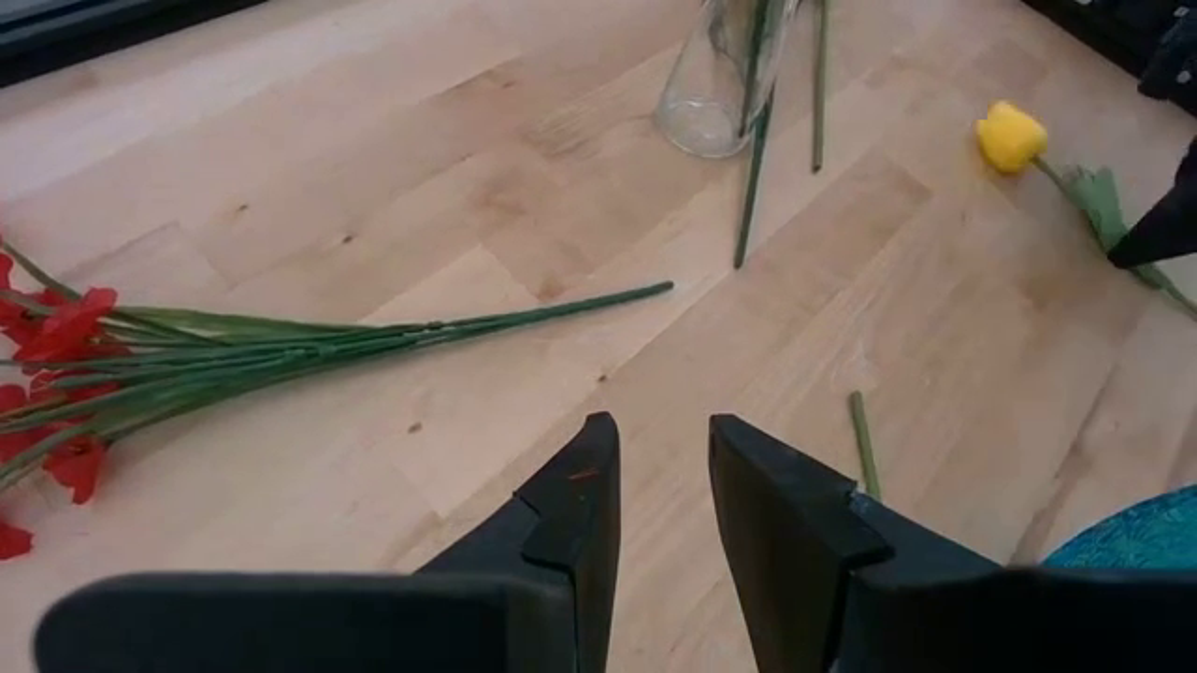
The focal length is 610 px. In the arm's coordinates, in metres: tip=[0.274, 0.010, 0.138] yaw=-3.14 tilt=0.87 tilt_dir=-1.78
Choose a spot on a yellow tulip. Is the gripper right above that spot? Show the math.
Yellow tulip: pixel (1012, 137)
Spot straight below the gripper: (536, 567)
Gap right in the image ≈ 0.295 m
Gap up in the image ≈ 0.273 m
Image right, in the arm's axes = (cos(yaw), sin(yaw)) = (cos(-3.14), sin(-3.14)) = (-1.000, -0.002)
Image up, in the arm's axes = (-sin(yaw), cos(yaw)) = (0.002, -1.000)
Move = gap right · image right + gap up · image up = 0.295 · (-1.000, -0.002) + 0.273 · (0.002, -1.000) = (-0.294, -0.274) m
Goal = tip + move = (0.274, 0.010) + (-0.294, -0.274) = (-0.020, -0.264) m
Length of the move = √((-0.294)² + (-0.274)²) = 0.402 m
Lined up (within 0.02 m)? 0.402 ≥ 0.02, so no
